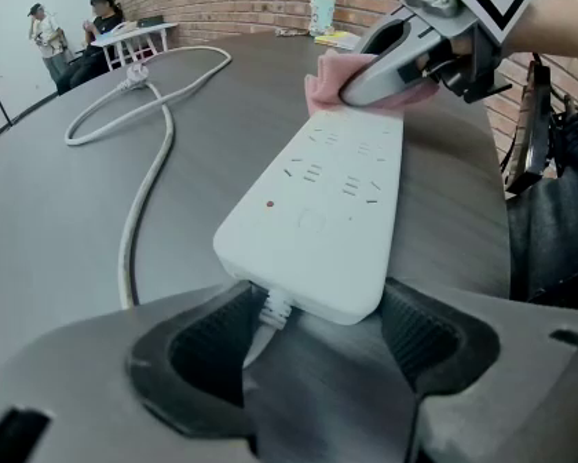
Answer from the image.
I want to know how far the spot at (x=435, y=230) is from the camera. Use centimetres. Approximately 13.4 centimetres
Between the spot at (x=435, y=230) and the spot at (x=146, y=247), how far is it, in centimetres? Approximately 20.3 centimetres
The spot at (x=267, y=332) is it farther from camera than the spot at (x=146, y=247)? No
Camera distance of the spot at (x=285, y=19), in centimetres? Approximately 64.4 centimetres
